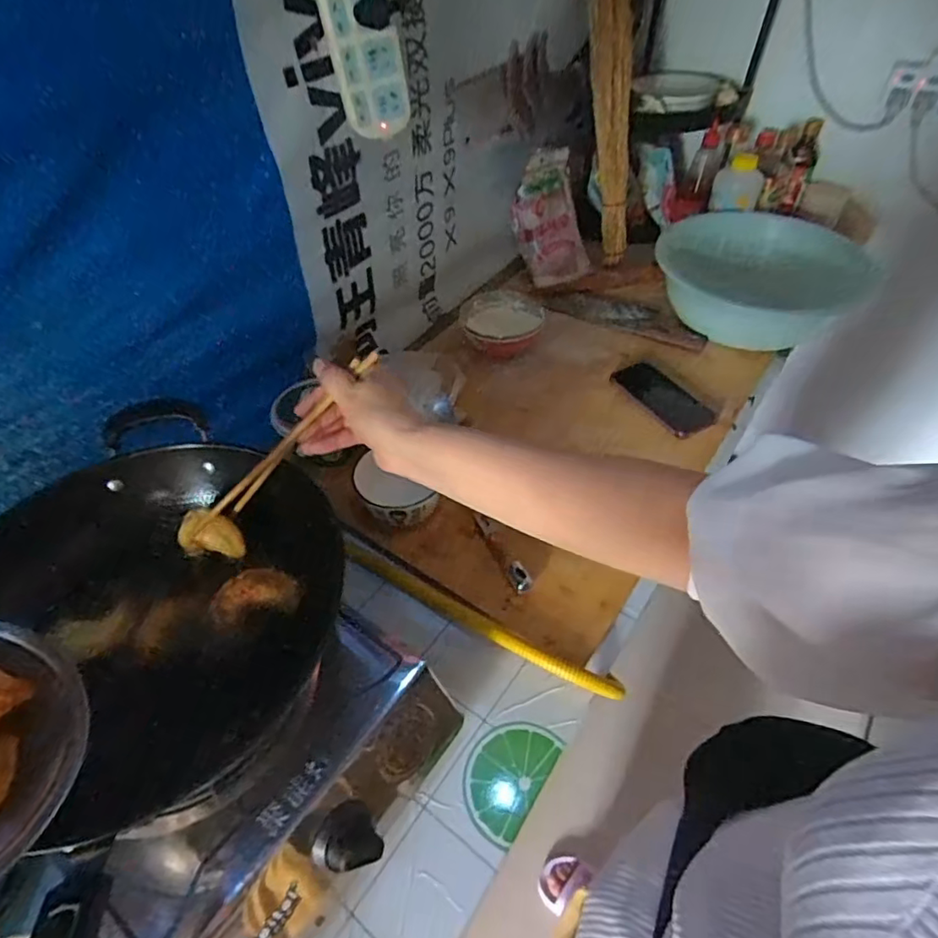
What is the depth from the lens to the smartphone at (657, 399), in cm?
89.6
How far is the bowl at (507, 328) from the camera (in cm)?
96.8
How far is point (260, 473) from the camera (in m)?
0.479
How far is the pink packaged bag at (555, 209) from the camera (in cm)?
108.9
